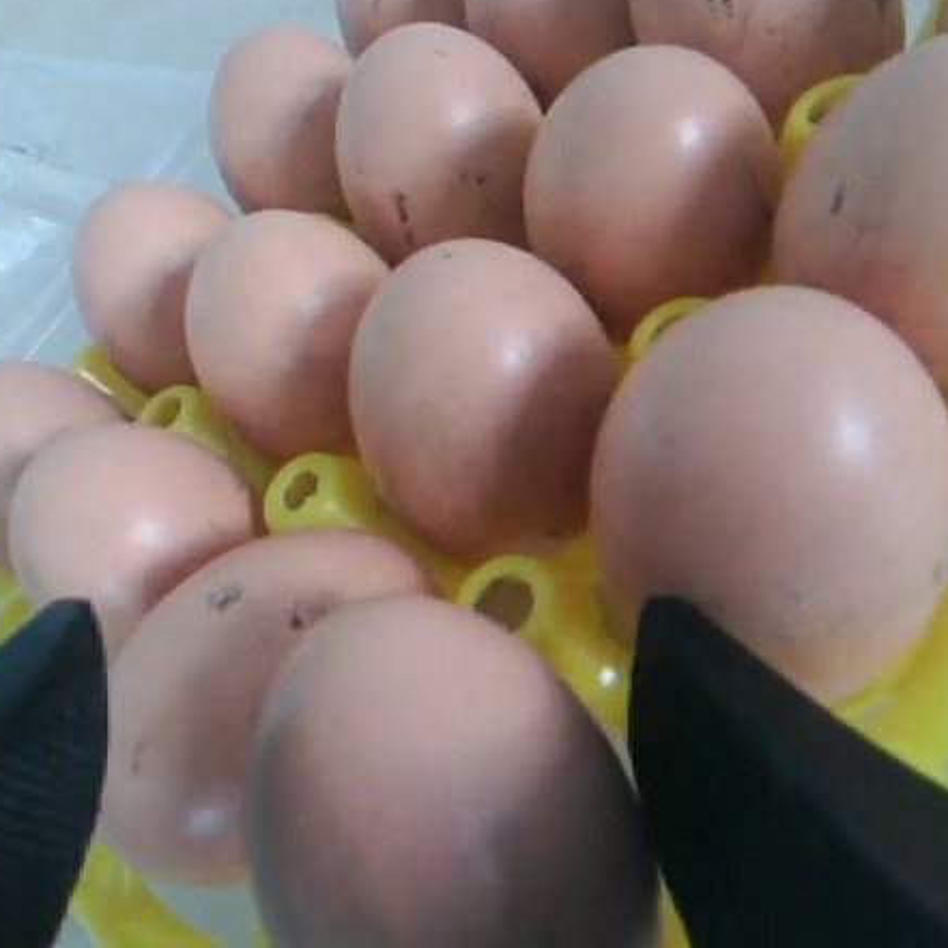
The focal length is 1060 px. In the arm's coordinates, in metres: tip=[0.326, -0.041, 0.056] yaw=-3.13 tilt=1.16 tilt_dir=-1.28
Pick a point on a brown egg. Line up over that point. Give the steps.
Brown egg: pixel (284, 280)
Spot straight below the gripper: (375, 670)
Error right in the picture ≈ -0.018 m
Error up in the picture ≈ 0.074 m
Picture right, in the arm's axes = (cos(yaw), sin(yaw)) = (cos(-3.13), sin(-3.13)) = (-1.000, -0.012)
Picture up, in the arm's axes = (-sin(yaw), cos(yaw)) = (0.012, -1.000)
Move = error right × picture right + error up × picture up = -0.018 × (-1.000, -0.012) + 0.074 × (0.012, -1.000) = (0.019, -0.074) m
Goal = tip + move = (0.326, -0.041) + (0.019, -0.074) = (0.345, -0.115) m
Length of the move = √(0.019² + (-0.074)²) = 0.076 m
Lined up before moving (within 0.02 m)? 0.076 ≥ 0.02, so no
